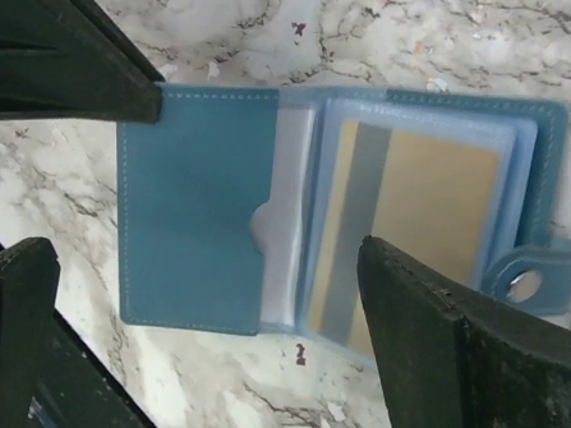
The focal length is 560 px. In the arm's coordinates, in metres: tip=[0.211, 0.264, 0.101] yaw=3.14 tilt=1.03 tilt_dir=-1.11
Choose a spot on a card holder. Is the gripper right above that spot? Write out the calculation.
Card holder: pixel (219, 176)
Spot straight below the gripper: (330, 228)
Offset right in the image ≈ -0.029 m
Offset up in the image ≈ 0.020 m
Image right, in the arm's axes = (cos(yaw), sin(yaw)) = (cos(3.14), sin(3.14)) = (-1.000, 0.002)
Image up, in the arm's axes = (-sin(yaw), cos(yaw)) = (-0.002, -1.000)
Move = offset right × image right + offset up × image up = -0.029 × (-1.000, 0.002) + 0.020 × (-0.002, -1.000) = (0.029, -0.020) m
New position = tip + move = (0.211, 0.264) + (0.029, -0.020) = (0.240, 0.244) m
Length of the move = √(0.029² + (-0.020)²) = 0.035 m
Lined up (within 0.02 m)? 0.035 ≥ 0.02, so no
